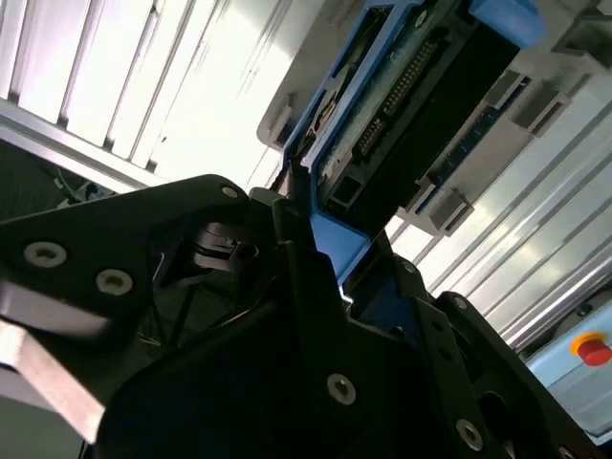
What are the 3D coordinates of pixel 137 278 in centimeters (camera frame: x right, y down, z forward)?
(-3.0, 0.9, 6.9)

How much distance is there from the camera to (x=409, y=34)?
0.384 feet

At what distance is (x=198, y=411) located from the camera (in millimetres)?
58

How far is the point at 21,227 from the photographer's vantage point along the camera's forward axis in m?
0.07

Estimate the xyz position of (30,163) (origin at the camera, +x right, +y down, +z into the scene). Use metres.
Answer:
(-0.879, -0.208, 1.203)

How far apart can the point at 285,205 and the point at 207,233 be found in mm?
26

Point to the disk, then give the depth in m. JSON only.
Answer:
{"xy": [412, 106], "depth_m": 0.110}

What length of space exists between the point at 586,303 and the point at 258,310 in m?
0.48

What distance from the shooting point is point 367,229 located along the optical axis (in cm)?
12.4

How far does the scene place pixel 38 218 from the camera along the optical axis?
7.0 cm

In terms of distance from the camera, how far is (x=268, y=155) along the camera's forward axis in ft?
1.13

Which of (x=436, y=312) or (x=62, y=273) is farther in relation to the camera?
(x=436, y=312)

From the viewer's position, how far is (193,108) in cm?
32.4

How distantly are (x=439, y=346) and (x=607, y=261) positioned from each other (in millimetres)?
445

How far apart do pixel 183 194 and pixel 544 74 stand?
1.078 ft

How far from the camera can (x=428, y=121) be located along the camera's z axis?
0.11 meters

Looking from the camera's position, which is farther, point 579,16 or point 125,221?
point 579,16

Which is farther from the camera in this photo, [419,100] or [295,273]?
[419,100]
